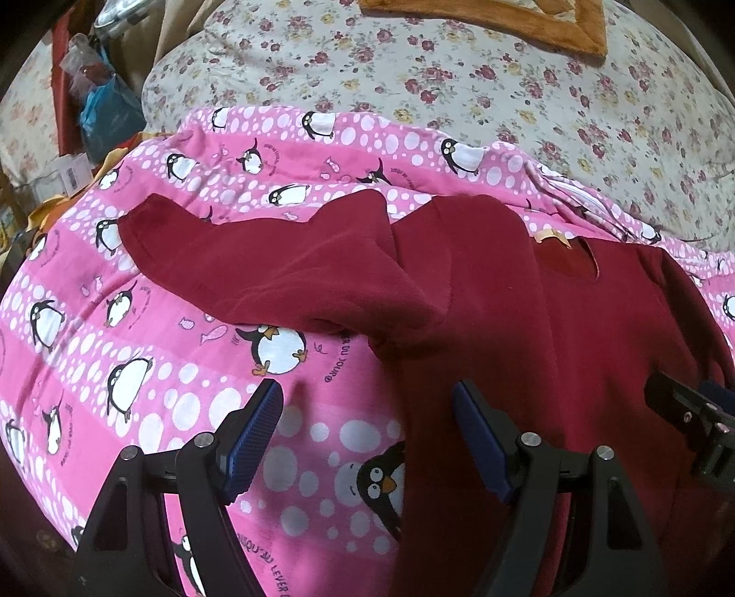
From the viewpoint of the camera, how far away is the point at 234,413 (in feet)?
0.283

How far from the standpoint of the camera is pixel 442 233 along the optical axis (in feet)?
0.734

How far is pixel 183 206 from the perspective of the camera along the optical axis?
0.294 metres

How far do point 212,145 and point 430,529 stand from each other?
0.513 m

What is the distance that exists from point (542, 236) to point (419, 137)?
18.2 cm

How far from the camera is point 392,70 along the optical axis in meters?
0.298

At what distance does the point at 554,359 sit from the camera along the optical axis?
0.414 ft

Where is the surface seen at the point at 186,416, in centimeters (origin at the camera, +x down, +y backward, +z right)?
(6.0, -12.5, -10.1)

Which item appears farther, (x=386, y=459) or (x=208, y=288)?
(x=208, y=288)

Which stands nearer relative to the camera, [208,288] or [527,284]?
[527,284]

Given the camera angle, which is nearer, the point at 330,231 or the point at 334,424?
the point at 334,424

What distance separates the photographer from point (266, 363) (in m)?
0.153

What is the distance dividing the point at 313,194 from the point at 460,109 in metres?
0.227

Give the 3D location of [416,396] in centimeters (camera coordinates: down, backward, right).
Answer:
(4.0, -12.4, 2.3)

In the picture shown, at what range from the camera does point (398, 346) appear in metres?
0.139

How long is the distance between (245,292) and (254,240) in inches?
3.18

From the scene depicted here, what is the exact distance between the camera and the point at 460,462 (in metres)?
0.103
